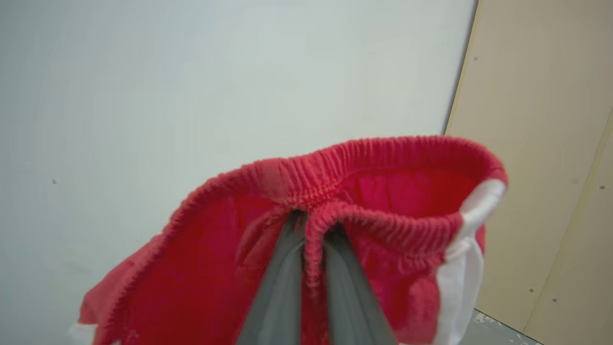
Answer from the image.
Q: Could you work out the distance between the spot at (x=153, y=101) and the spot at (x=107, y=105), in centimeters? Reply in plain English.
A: In the real scene, the spot at (x=153, y=101) and the spot at (x=107, y=105) are separated by 6.7 cm, point to point.
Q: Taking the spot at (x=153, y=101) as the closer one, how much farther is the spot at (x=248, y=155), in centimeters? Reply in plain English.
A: Compared with the spot at (x=153, y=101), the spot at (x=248, y=155) is farther from the lens by 12.5 cm.
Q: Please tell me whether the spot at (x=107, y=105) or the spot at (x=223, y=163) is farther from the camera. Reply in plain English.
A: Of the spot at (x=107, y=105) and the spot at (x=223, y=163), the camera is farther from the spot at (x=223, y=163).
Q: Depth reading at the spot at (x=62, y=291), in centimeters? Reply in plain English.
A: From the lens, the spot at (x=62, y=291) is about 37.4 cm away.
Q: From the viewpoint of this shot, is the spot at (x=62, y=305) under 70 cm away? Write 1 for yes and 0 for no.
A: 1
